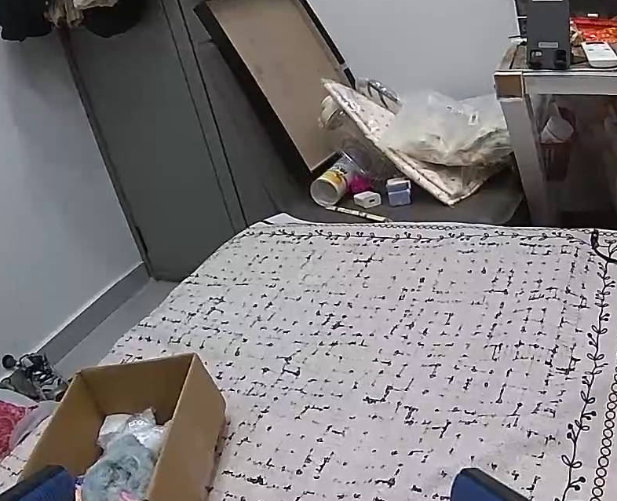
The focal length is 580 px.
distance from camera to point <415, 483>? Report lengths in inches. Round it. About 18 inches.
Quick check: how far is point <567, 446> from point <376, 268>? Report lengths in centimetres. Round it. roughly 40 centimetres
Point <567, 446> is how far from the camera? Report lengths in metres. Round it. Its depth is about 0.46 metres.
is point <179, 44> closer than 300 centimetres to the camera Yes.
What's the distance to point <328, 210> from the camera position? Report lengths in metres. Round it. 1.13 metres.
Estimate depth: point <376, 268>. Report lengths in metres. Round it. I'd say 0.81 metres.
